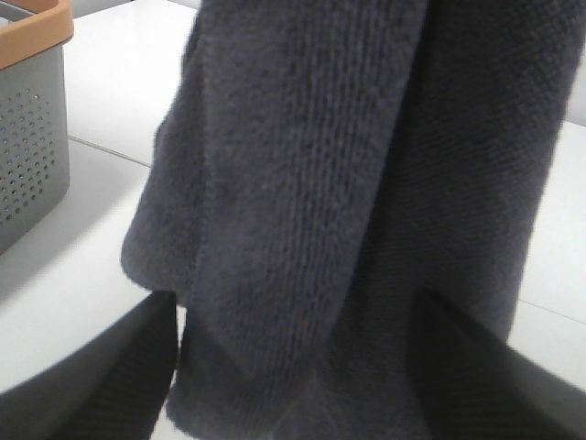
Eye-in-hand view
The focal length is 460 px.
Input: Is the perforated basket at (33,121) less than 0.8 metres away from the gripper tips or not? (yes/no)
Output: Yes.
